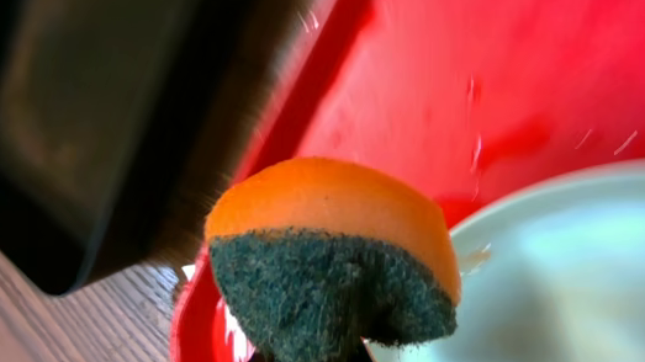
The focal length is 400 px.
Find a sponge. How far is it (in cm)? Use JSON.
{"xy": [333, 259], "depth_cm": 6.9}
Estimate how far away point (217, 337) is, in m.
0.194
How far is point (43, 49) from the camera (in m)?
0.244
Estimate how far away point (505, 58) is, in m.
0.144
